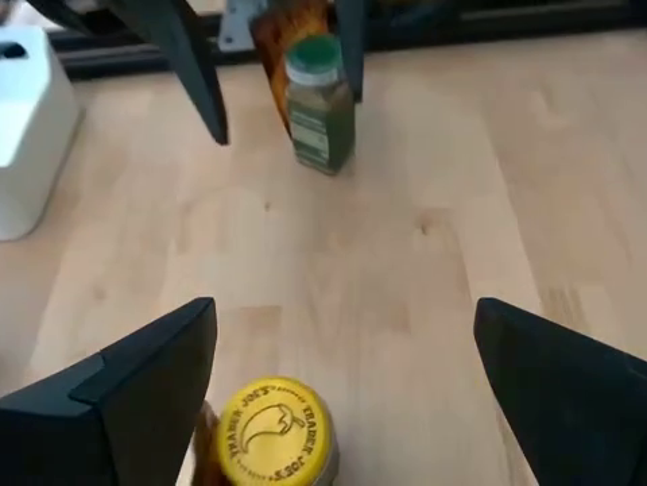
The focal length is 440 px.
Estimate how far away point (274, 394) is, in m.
0.187
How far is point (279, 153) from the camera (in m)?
0.402
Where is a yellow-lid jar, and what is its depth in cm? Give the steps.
Location: (274, 432)
Edge pixels: (214, 431), (334, 431)
Size in pixels = 334 - 214 = 120 px
Real size ~ 5.0 cm
Distance from the camera = focal length * real size / size in pixels = 440 * 5.0 / 120 = 18.3 cm
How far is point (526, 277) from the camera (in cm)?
31.7
